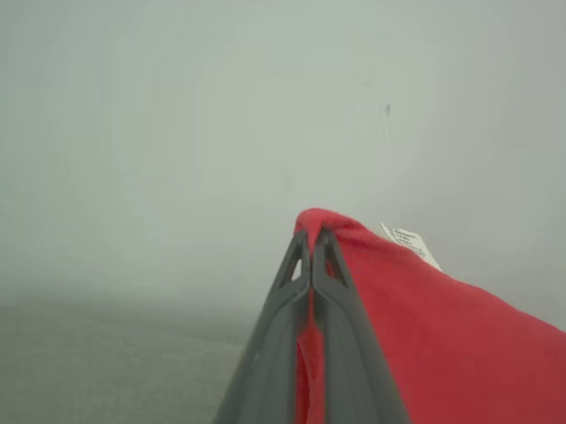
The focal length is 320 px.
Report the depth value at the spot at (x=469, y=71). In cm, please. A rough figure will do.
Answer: 32 centimeters
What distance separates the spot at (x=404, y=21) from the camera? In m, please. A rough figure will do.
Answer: 0.31 meters
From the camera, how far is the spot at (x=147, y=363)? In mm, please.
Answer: 272 millimeters
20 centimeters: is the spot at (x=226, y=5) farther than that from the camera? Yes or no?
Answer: Yes
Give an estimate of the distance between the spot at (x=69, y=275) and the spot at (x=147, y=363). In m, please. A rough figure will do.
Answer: 0.23 meters
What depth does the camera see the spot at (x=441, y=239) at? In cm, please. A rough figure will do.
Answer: 40 centimeters
